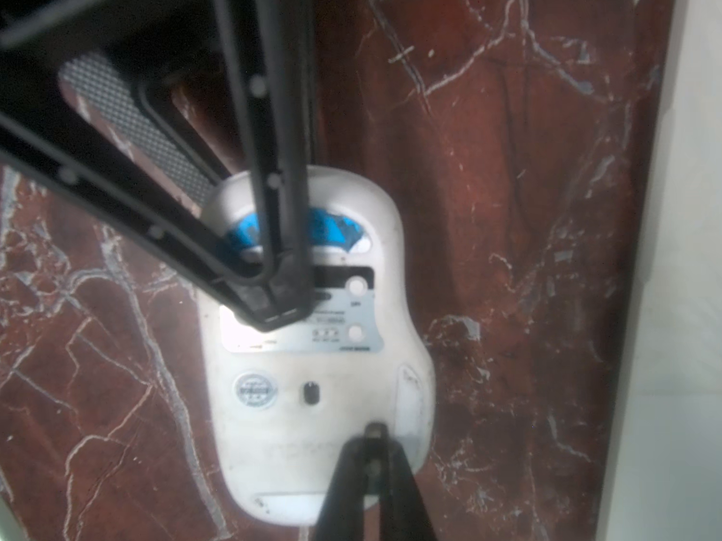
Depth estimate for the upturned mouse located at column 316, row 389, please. Approximately 9.0 centimeters.
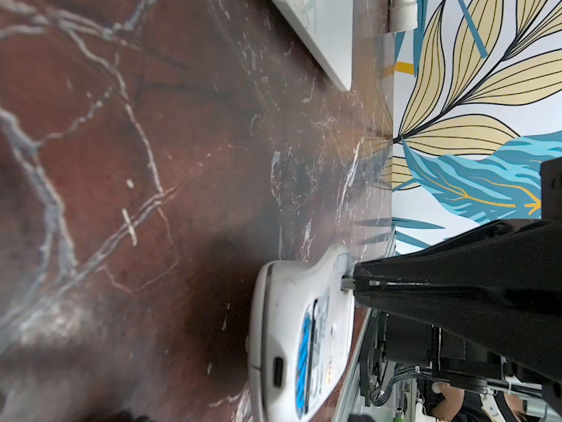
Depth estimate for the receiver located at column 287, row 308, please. Approximately 11.3 centimeters.
